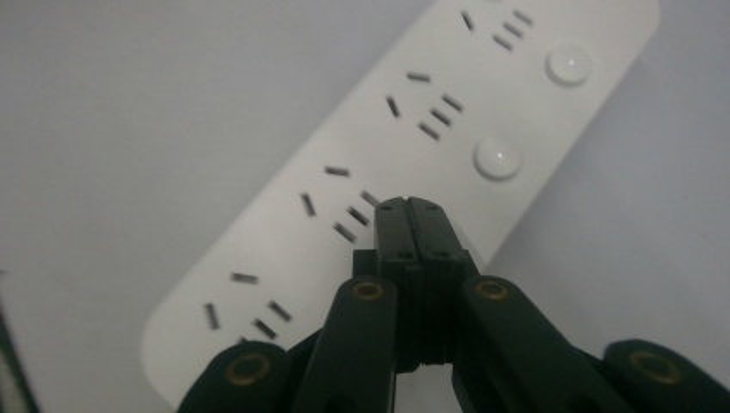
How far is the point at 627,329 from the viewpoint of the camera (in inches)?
5.38

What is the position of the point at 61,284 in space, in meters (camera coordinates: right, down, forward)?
(-0.114, 0.030, 0.139)

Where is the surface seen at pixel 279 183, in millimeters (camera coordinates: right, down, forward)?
(-26, -7, 117)

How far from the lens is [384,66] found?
127mm

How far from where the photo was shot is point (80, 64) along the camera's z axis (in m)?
0.16

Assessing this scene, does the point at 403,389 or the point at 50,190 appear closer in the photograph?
the point at 403,389

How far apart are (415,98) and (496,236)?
5.2cm

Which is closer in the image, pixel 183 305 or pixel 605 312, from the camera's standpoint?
pixel 183 305

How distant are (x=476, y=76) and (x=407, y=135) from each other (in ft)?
0.10

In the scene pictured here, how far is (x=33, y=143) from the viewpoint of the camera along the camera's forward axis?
153 mm

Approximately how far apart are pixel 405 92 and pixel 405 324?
0.08 meters

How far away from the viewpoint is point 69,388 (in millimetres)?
131

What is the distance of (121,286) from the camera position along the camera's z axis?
0.457 ft

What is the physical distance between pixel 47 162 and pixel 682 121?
10.37 inches

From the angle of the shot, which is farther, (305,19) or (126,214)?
(305,19)

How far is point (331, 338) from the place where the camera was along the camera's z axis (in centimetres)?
5.7

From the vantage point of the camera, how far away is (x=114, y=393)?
0.13 m

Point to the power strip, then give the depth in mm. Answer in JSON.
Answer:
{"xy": [388, 129], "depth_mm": 122}
